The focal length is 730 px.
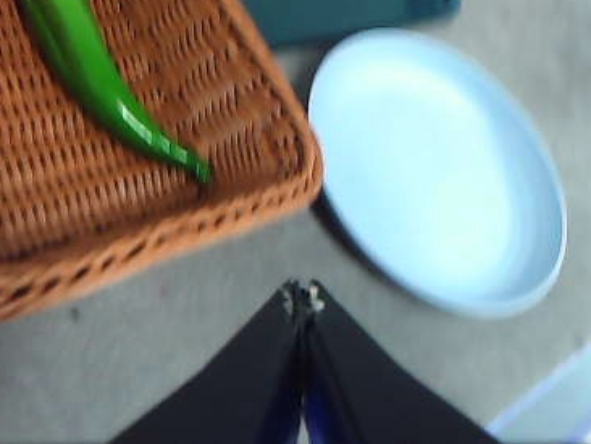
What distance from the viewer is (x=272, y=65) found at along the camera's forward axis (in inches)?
14.51

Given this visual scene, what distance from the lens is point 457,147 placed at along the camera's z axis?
1.669 feet

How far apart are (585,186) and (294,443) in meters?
0.50

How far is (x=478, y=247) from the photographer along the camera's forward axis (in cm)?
47.6

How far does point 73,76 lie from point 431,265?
23.5 centimetres

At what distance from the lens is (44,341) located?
1.064ft

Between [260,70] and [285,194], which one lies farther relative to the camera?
[260,70]

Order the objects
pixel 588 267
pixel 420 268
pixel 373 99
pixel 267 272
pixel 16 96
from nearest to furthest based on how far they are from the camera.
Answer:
pixel 16 96
pixel 267 272
pixel 420 268
pixel 373 99
pixel 588 267

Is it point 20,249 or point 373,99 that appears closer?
point 20,249

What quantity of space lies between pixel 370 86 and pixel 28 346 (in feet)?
0.91

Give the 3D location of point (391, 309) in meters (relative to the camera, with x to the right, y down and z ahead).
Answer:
(0.055, 0.049, 0.422)

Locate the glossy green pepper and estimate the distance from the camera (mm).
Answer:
(84, 44), 350 mm

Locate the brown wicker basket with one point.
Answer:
(197, 202)

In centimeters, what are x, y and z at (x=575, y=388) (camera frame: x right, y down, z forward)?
(17.4, 10.3, 46.7)

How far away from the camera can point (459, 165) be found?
0.50 m

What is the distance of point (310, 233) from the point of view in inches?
16.39

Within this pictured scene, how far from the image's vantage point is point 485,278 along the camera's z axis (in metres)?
0.47

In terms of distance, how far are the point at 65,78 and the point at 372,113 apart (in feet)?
0.68

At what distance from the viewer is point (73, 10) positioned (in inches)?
13.85
